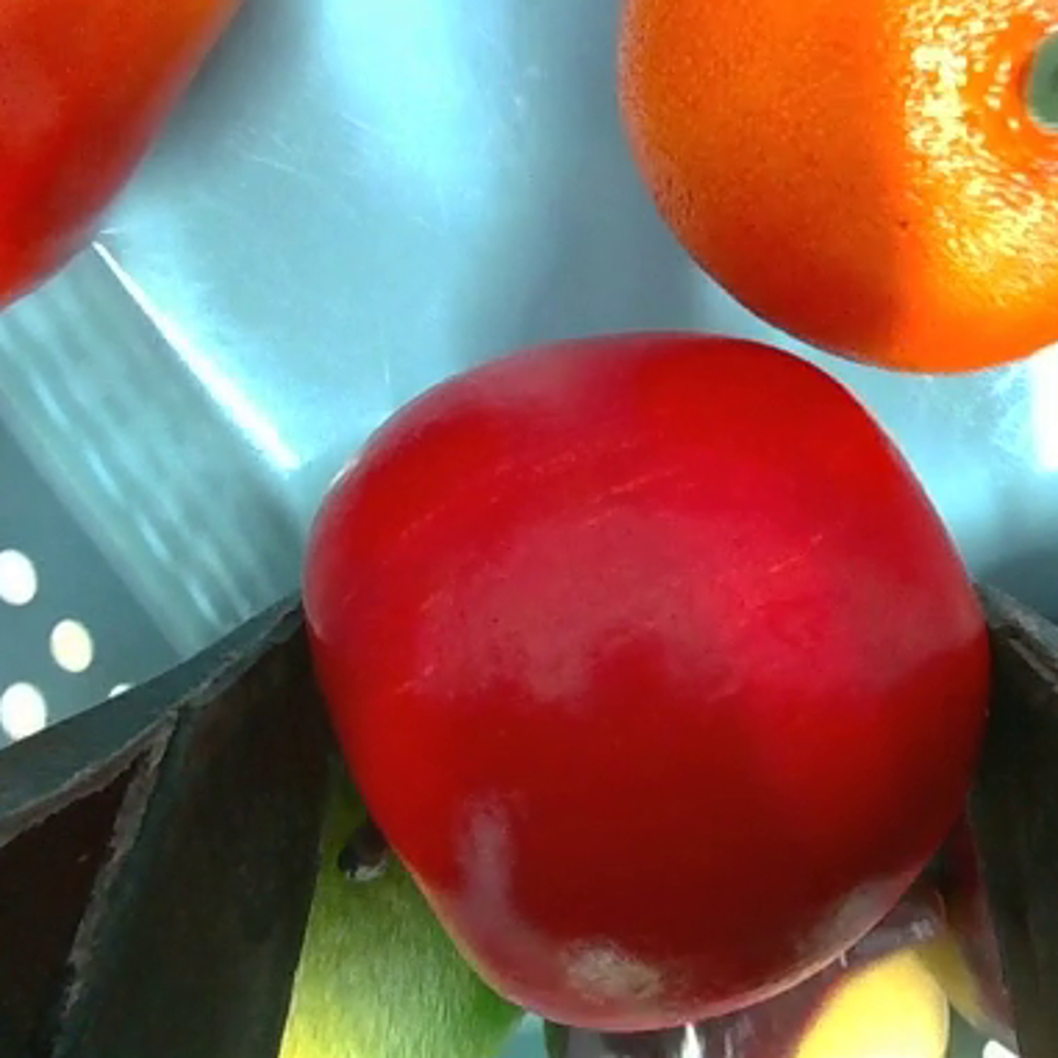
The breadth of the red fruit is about 6.6 cm.
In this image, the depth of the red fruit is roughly 9.9 cm.
